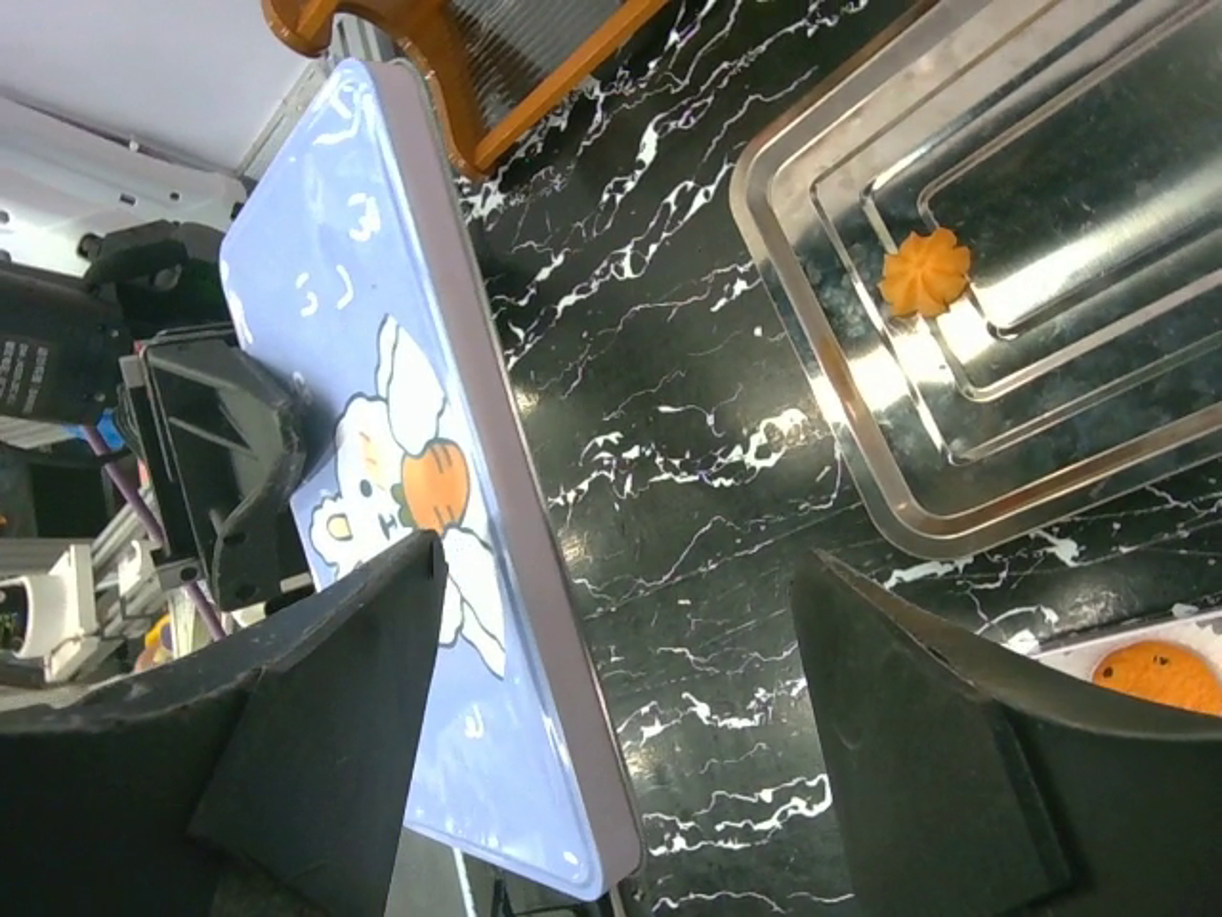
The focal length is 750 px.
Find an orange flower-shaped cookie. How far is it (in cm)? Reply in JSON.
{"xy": [927, 272], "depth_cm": 35.9}
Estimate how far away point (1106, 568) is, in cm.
31.7
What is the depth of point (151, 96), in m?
0.77
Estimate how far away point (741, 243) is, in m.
0.44
